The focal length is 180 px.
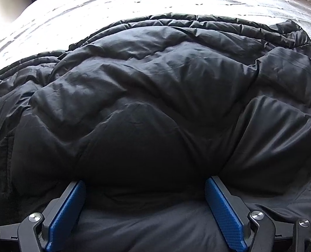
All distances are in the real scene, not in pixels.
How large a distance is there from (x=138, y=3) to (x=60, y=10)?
1.323ft

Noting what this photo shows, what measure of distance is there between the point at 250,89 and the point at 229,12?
0.271 m

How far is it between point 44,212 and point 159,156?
2.91 inches

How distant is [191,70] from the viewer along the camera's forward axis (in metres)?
0.119

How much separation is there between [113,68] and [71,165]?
7.4cm

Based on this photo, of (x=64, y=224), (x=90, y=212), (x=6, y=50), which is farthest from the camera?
(x=6, y=50)

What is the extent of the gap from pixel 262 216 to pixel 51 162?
130 mm

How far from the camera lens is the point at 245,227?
64 millimetres

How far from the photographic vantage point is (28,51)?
365 mm

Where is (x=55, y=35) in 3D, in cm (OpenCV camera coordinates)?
(-25.0, -23.3, 36.8)

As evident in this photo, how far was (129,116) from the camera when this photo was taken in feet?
0.358

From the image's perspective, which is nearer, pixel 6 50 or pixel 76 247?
pixel 76 247

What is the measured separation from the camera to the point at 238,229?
0.066 meters

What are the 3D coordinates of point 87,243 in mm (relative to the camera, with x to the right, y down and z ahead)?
(-39, 67, 83)

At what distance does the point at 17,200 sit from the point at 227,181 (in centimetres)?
16.8

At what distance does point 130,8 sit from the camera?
360mm

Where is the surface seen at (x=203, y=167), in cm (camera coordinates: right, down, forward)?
(3.2, 2.7, 11.4)

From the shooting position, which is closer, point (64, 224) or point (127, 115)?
point (64, 224)

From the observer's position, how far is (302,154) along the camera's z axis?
0.092 metres

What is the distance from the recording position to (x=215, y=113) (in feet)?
0.384

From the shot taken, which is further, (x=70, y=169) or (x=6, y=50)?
(x=6, y=50)

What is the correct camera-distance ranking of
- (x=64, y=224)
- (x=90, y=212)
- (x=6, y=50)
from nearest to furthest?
(x=64, y=224), (x=90, y=212), (x=6, y=50)

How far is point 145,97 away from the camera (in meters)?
0.118
